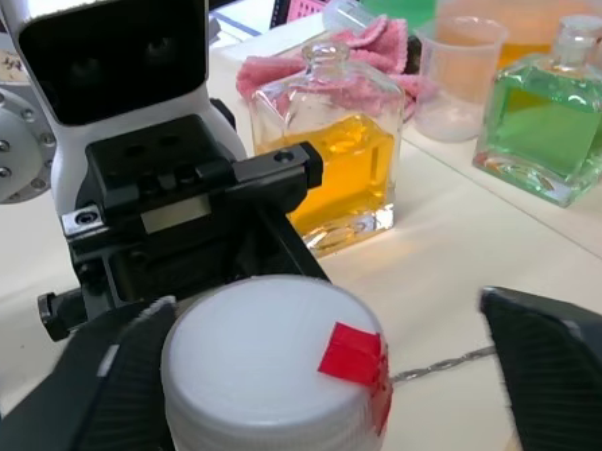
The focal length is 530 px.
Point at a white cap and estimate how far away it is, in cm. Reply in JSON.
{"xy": [274, 435], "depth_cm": 7.8}
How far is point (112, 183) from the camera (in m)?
0.139
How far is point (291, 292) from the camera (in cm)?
9.9
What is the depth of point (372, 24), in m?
0.571
